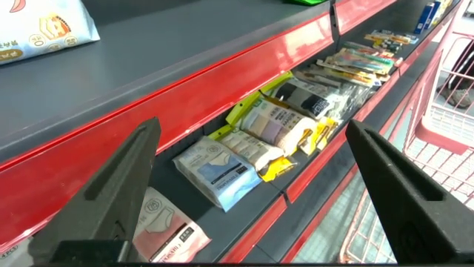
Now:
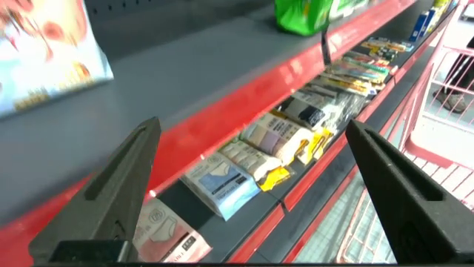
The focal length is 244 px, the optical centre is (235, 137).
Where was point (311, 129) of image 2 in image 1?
[315, 118]
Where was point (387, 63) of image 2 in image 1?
[392, 55]
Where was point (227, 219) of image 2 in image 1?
[226, 210]
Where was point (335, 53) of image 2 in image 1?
[343, 26]
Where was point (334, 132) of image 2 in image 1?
[338, 122]
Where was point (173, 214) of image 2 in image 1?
[170, 205]
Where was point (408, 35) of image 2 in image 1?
[413, 27]
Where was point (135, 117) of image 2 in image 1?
[121, 75]
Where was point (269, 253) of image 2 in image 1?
[270, 247]
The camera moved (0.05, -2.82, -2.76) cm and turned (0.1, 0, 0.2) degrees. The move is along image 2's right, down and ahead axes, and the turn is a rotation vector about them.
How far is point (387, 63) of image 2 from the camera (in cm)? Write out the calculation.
In image 1: (392, 55)
Lens distortion: small
With the camera's turn undone = (392, 55) rotated by (-0.1, 0, -0.2) degrees = (392, 55)
Shift in y = 55 - 63 = -8 px, too small to triangulate
Depth ≈ 113.1 cm
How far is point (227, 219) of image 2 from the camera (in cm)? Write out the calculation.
In image 1: (226, 210)
Lens distortion: small
With the camera's turn undone = (226, 210) rotated by (-0.1, 0, -0.2) degrees = (226, 210)
Shift in y = 210 - 219 = -9 px, too small to triangulate
Depth ≈ 57.5 cm
